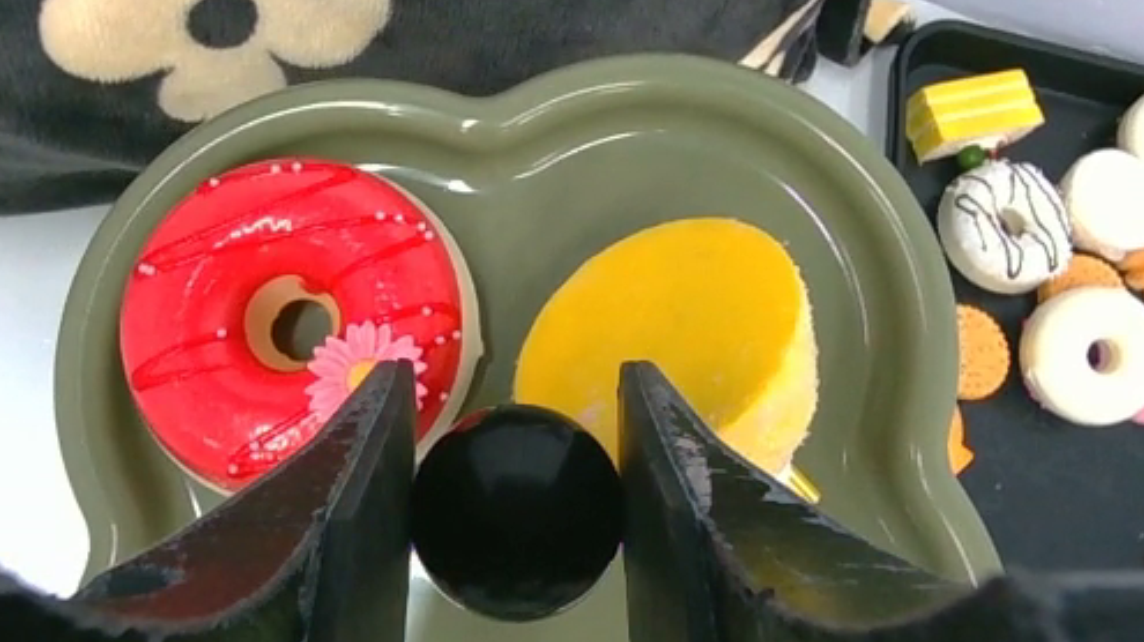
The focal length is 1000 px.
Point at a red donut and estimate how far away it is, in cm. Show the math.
Position in the image: (296, 234)
Opposite edges: (124, 358), (466, 268)
Span in the image = sqrt((466 - 124)**2 + (358 - 268)**2) = 354 px
Real span ~ 6.3 cm
Distance from the camera = focal length * real span / span in the image = 1000 * 6.3 / 354 = 17.8 cm
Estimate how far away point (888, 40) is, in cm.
54.3
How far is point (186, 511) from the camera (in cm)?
18.8
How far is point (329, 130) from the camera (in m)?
0.21
